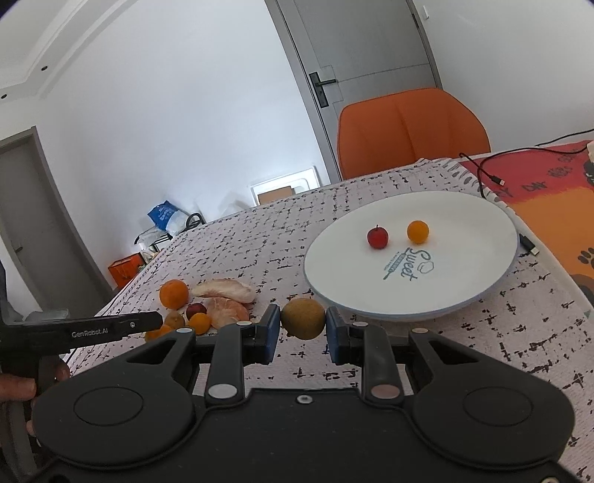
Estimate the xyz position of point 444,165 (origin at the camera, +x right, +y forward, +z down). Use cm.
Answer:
(26.0, 45.6, -14.7)

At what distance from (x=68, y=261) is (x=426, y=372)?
9.679 ft

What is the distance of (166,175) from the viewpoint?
74.94 inches

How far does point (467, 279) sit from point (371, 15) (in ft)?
5.855

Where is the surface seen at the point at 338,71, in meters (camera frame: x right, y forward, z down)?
(0.201, 1.441, -1.056)

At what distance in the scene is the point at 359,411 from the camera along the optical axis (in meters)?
0.051

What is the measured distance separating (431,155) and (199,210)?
1744mm

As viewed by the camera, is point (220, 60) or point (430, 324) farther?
point (220, 60)

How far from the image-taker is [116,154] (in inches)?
72.28

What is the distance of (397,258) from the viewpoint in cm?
27.6

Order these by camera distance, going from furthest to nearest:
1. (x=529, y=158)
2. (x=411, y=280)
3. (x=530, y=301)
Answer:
1. (x=529, y=158)
2. (x=411, y=280)
3. (x=530, y=301)

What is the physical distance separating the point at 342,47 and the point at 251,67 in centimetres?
58.5

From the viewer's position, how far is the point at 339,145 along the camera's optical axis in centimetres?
72.8

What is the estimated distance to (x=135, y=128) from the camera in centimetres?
172.7

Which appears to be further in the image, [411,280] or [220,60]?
[220,60]

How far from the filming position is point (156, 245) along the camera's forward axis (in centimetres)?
203.2

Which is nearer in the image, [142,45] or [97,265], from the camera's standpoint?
[142,45]

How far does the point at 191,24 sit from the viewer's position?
1.327 metres

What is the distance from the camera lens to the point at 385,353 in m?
0.075

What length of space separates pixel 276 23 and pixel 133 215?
6.234ft

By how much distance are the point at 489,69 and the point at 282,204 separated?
3.583 ft

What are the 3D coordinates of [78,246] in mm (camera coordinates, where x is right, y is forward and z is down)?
(-2229, 2060, 19)

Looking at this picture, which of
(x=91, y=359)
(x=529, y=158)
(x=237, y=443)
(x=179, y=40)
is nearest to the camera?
(x=237, y=443)
